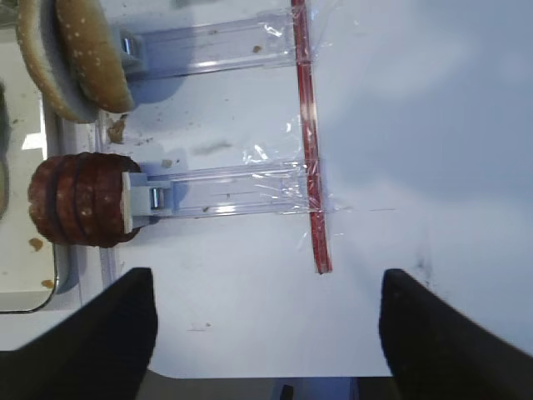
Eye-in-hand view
Q: Is the patties beyond where the jaws end up after a 0.3 metres advance along their pointing direction?
A: No
Q: Is the patties sitting left or right of the fingertips?
A: Left
